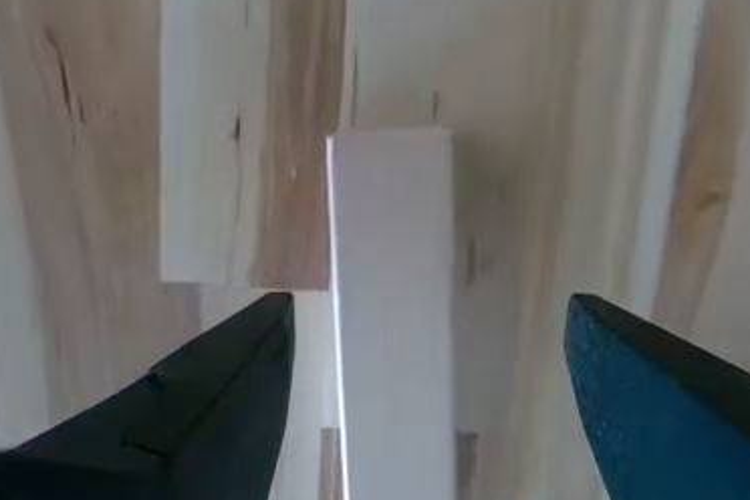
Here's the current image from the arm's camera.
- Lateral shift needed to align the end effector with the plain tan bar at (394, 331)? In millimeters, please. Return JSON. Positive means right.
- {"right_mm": -7}
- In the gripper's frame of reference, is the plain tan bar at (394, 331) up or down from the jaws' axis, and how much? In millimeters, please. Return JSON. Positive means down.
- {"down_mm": 35}
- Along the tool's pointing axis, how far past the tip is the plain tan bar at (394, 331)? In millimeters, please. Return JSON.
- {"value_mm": 58}
